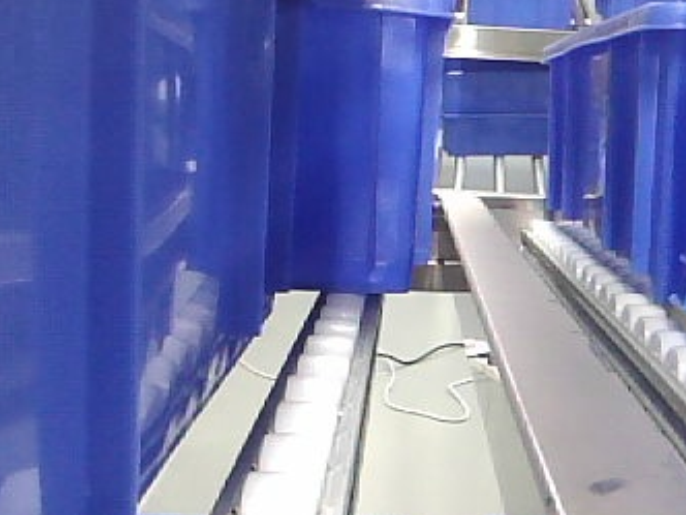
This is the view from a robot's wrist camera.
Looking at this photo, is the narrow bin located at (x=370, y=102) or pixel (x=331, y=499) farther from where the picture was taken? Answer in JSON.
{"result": "narrow bin located at (x=370, y=102)"}
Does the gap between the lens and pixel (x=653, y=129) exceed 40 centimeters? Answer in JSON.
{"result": true}
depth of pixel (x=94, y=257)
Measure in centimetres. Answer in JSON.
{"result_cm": 23.1}
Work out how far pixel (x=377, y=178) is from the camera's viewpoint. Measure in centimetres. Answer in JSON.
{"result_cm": 58.1}
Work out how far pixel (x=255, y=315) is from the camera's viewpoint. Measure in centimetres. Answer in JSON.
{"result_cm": 43.4}
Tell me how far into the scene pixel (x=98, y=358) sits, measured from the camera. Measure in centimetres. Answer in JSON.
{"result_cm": 23.3}
